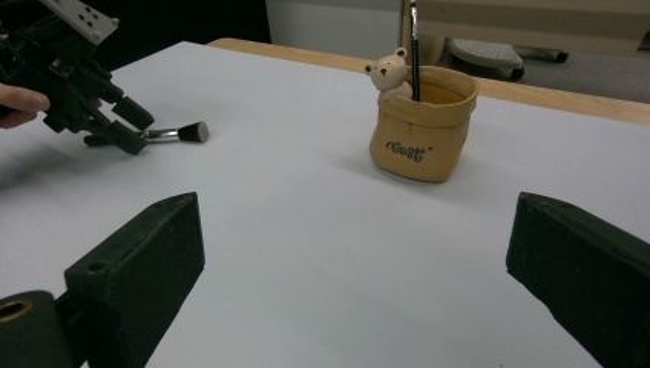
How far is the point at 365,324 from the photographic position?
20.1 centimetres

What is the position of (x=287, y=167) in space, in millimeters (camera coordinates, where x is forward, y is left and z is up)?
(324, 36, 15)

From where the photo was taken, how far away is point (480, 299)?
206mm

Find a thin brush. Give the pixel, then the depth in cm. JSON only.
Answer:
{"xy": [414, 46], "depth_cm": 28.4}

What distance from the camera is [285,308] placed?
0.213 metres

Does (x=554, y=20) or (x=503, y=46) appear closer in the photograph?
(x=554, y=20)

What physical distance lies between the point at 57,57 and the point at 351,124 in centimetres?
28.6

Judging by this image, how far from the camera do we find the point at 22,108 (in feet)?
0.954

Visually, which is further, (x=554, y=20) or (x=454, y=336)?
(x=554, y=20)

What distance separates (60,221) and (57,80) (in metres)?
0.129

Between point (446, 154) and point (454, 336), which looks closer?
point (454, 336)

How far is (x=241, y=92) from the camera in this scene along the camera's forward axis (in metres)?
0.460

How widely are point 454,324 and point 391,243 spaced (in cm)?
6.9

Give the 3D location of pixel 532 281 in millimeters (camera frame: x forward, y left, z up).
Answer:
(83, -53, -25)

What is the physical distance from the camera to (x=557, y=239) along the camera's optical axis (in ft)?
0.246

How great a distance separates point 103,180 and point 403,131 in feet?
0.973

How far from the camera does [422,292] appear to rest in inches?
8.40

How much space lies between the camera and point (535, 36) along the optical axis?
1.224m
